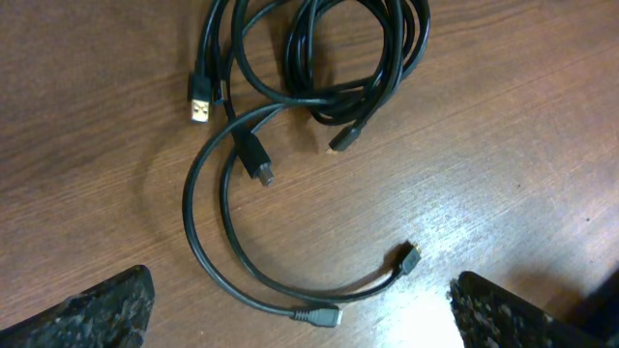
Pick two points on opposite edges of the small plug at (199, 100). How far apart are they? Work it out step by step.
Real size ≈ 3.0 cm
Opposite edges: (199, 75), (199, 121)
Size in the image = 121 - 75 = 46 px
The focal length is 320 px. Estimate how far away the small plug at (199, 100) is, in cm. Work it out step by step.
Depth = focal length × real size / size in the image = 320 × 3.0 / 46 = 20.9 cm
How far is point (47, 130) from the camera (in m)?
0.19
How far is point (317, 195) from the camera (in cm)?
23.9
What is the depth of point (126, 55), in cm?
20.6
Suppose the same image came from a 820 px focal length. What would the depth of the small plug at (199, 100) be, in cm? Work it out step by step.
Depth = focal length × real size / size in the image = 820 × 3.0 / 46 = 53.5 cm
